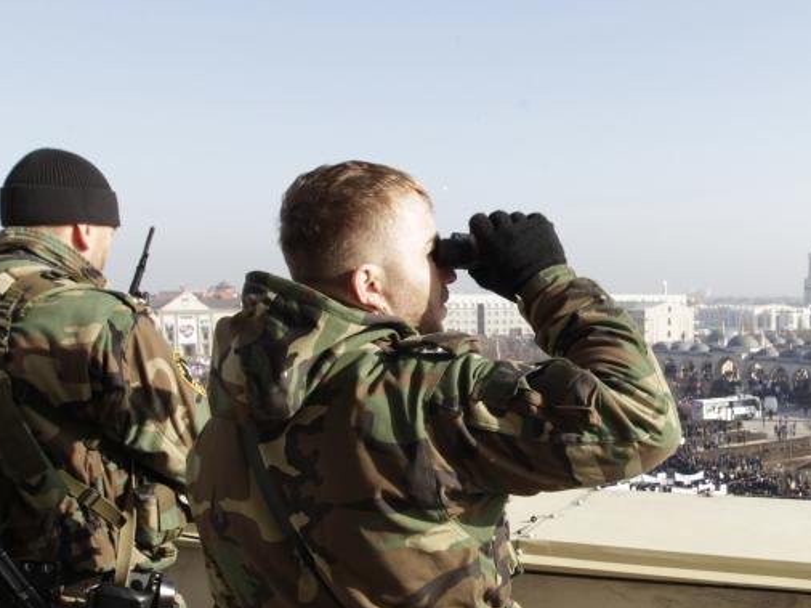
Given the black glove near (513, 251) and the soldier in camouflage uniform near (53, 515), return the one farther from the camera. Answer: the soldier in camouflage uniform
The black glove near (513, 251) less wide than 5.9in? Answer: yes
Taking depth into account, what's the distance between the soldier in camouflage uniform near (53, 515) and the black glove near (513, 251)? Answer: around 38.0in
